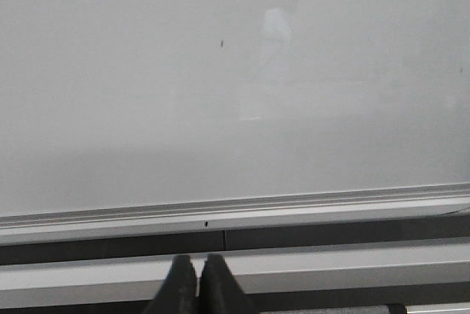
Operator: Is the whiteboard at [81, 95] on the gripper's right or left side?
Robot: left
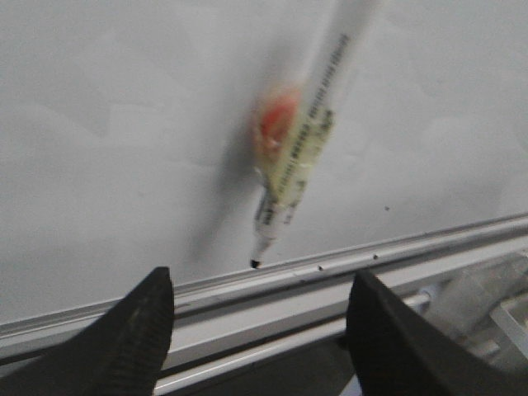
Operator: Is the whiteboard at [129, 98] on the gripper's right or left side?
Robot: left
